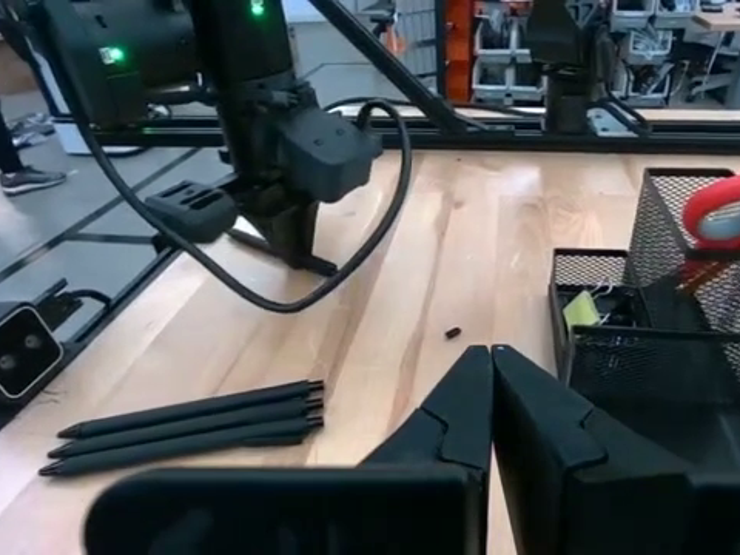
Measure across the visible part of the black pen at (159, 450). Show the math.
True span ~ 13.6 cm
Edge pixels: (44, 467), (311, 429)
Span in pixels = sqrt((311 - 44)**2 + (467 - 429)**2) = 270 px
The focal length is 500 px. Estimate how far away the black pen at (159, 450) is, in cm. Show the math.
Depth = focal length * true span / span in pixels = 500 * 13.6 / 270 = 25.2 cm
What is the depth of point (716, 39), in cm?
199.8
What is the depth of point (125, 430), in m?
0.272
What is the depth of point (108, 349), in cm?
33.2
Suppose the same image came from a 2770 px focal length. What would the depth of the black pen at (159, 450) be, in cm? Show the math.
Depth = focal length * true span / span in pixels = 2770 * 13.6 / 270 = 139.5 cm
